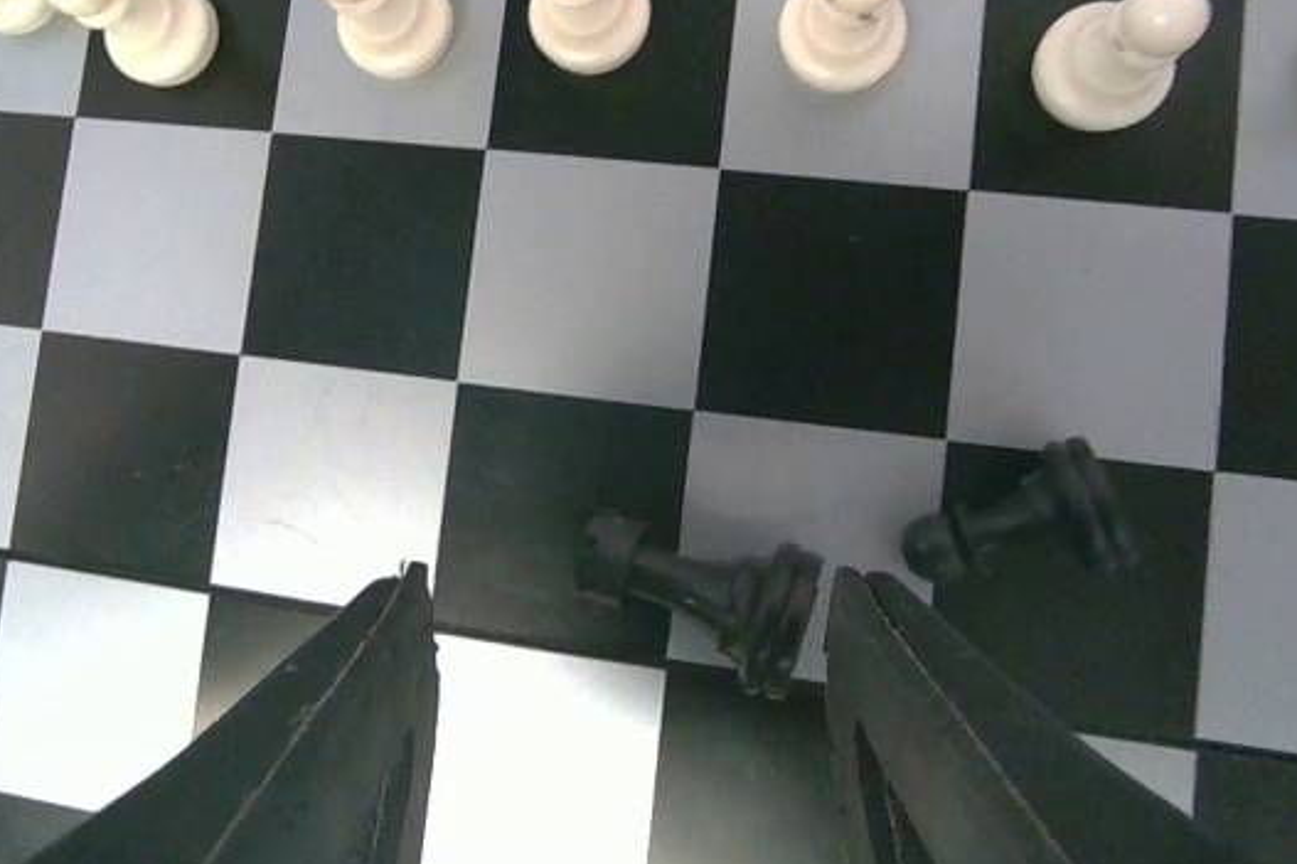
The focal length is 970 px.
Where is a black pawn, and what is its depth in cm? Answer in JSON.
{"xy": [751, 601], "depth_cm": 11.2}
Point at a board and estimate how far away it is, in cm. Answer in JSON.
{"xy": [210, 350], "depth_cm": 13.4}
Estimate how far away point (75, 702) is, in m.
0.132
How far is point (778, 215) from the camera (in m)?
0.124
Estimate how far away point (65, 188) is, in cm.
14.0
